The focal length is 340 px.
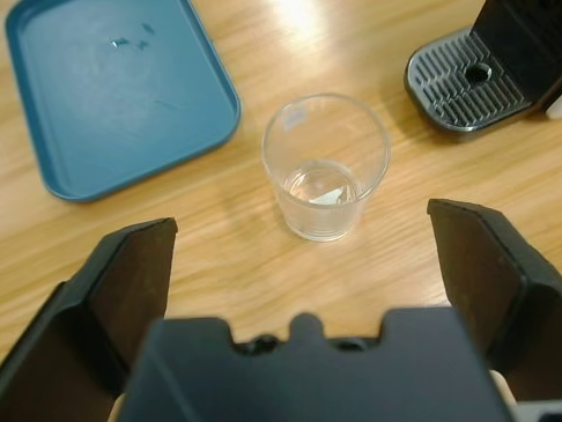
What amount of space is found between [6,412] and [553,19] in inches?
12.38

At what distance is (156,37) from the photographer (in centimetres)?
33.7

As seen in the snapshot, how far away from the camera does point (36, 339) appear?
0.066 metres

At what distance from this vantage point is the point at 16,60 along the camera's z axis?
1.103ft

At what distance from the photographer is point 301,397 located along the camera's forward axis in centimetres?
4.4

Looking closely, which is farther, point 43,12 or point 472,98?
point 43,12

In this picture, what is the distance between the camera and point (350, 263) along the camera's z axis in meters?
0.251

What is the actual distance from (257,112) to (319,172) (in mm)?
79

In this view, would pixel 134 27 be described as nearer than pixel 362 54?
No

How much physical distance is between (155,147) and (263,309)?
0.529ft

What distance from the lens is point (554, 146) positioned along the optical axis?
0.883 ft

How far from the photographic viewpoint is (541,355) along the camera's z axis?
0.230 feet

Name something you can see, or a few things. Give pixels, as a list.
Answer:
- glass cup [325,167]

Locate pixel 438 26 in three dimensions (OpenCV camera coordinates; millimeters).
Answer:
(143, -167, 320)

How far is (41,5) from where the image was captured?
0.362 m

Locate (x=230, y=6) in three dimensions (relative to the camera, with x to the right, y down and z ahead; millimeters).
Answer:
(-47, -193, 348)

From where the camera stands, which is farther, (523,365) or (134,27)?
(134,27)

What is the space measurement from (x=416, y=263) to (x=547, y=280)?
18.4 cm
